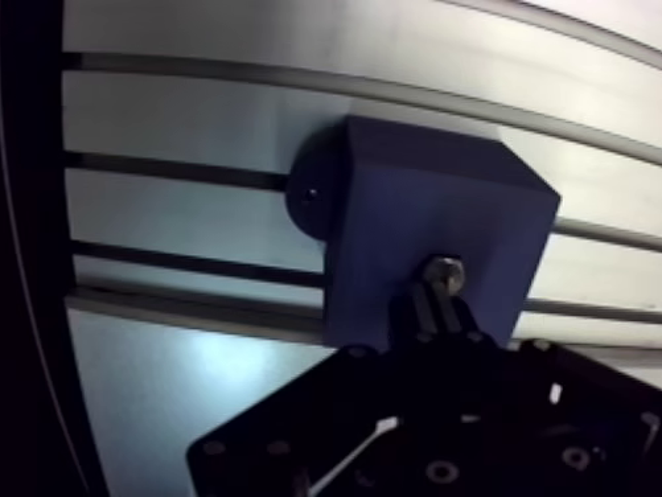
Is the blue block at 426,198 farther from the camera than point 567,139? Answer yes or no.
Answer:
No
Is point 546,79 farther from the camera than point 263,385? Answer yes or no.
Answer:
No
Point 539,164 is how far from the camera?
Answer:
231 mm
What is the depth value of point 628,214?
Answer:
243 mm
